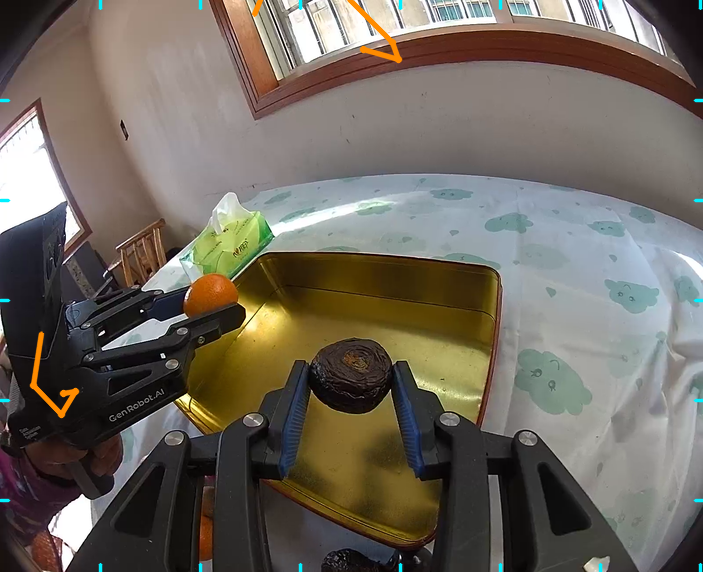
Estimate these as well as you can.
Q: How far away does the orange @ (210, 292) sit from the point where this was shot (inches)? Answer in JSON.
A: {"result_in": 6.3}
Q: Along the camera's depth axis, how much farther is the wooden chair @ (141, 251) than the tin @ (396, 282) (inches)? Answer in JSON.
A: {"result_in": 32.1}
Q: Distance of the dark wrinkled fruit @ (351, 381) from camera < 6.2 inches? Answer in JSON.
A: {"result": true}
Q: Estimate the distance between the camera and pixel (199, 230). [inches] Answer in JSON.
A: {"result_in": 64.7}
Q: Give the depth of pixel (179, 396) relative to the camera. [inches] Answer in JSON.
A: {"result_in": 4.3}
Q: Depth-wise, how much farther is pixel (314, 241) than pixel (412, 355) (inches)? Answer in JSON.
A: {"result_in": 6.9}
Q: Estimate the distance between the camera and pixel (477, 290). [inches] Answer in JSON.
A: {"result_in": 7.4}
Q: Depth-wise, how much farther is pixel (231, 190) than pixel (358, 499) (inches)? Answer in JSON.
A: {"result_in": 37.5}
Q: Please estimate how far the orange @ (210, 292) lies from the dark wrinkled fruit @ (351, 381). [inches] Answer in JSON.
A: {"result_in": 4.4}
